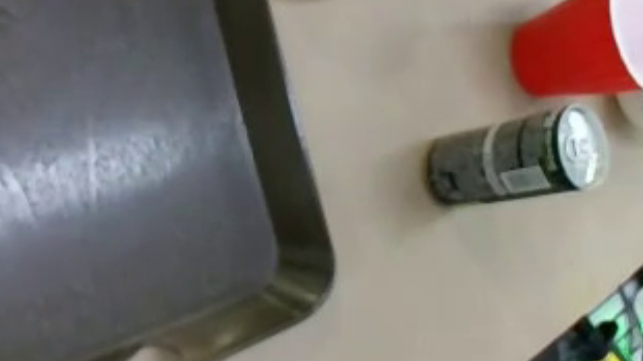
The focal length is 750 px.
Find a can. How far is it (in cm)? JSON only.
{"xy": [554, 150], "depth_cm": 42.2}
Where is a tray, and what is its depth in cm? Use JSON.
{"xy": [23, 164], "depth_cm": 31.8}
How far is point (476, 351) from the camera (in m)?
0.504
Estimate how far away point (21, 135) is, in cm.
31.9
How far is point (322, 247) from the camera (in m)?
0.401
